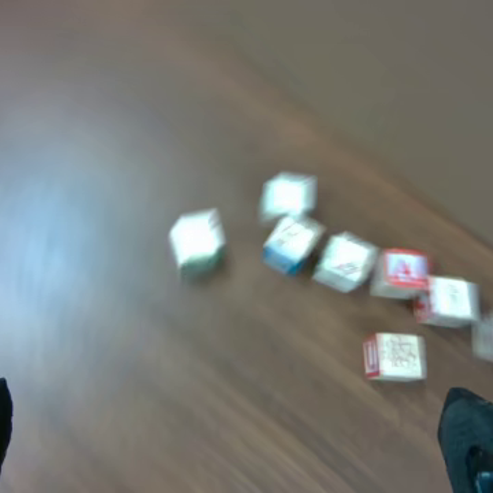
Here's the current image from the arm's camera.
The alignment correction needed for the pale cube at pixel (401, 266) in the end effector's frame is 131 millimetres to the right and 83 millimetres down.
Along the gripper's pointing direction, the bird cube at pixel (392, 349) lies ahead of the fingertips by 181 millimetres.
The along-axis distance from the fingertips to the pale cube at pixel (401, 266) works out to 227 millimetres.
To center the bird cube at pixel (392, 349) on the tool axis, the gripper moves 115 millimetres to the right and 124 millimetres down.
